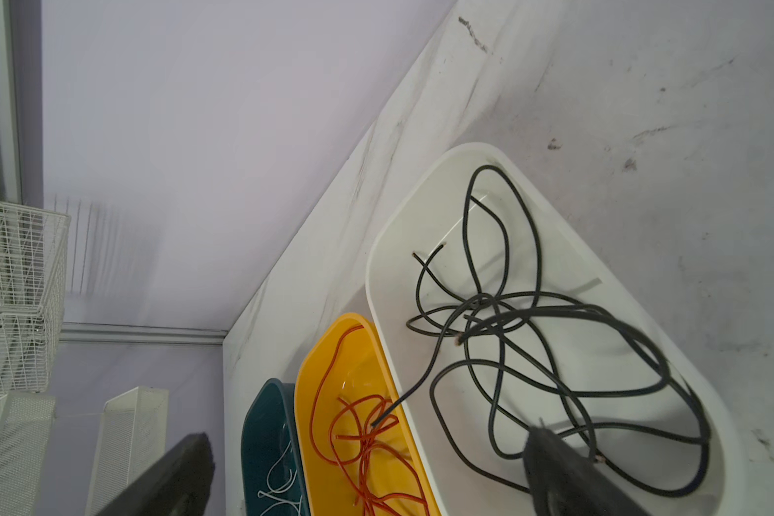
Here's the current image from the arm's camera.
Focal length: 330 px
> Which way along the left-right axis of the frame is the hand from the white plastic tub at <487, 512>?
left
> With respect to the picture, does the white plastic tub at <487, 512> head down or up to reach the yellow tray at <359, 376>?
up
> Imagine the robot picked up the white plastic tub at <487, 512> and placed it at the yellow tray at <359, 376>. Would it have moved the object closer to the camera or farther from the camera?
farther
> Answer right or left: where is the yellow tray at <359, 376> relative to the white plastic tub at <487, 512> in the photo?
left
